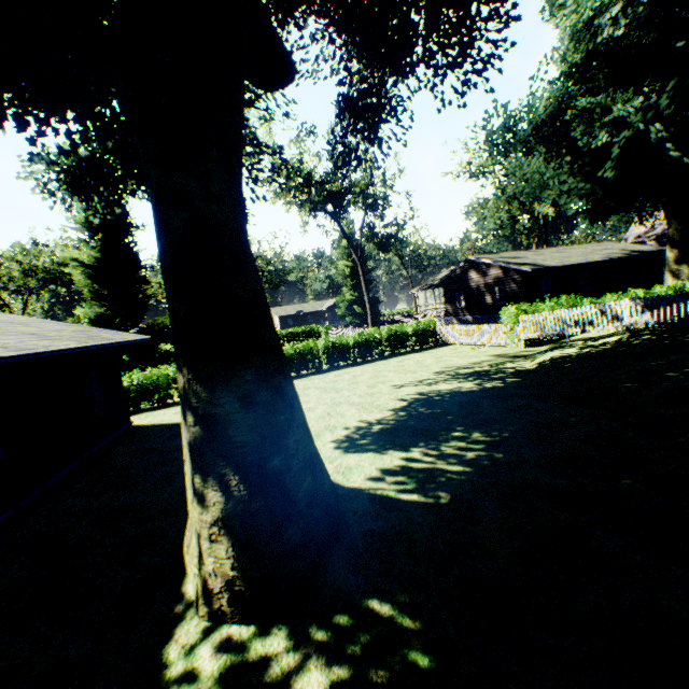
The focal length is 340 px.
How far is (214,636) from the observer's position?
3.98m

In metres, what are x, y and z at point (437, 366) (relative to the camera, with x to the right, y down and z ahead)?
(4.69, 1.11, 17.34)

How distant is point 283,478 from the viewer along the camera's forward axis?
4.82m

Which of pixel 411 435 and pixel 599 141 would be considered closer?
pixel 411 435

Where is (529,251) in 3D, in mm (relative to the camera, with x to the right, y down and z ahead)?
(18674, -9419, 34844)

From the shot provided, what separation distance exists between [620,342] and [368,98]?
13.6 metres

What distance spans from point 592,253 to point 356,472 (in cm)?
3671

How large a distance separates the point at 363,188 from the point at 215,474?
109 ft

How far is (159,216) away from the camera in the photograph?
15.7ft

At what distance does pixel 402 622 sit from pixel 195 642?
7.78 feet

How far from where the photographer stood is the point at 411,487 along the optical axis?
6523 millimetres

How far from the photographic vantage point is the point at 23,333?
9719mm

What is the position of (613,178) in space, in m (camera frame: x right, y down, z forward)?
(17.68, -10.95, 22.67)

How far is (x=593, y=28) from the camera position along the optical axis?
60.3 ft

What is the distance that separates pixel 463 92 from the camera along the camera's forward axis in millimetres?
11820

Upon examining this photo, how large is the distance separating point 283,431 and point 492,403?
7824 millimetres

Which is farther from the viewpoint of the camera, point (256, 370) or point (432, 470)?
point (432, 470)

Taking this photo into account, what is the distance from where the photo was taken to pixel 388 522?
5.57 meters

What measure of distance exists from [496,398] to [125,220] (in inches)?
1409

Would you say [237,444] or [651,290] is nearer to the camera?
[237,444]

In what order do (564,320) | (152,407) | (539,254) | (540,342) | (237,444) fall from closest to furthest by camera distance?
(237,444) → (564,320) → (152,407) → (540,342) → (539,254)

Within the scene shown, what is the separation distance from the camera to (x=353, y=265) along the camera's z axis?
159 feet

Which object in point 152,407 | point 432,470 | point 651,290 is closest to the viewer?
point 432,470
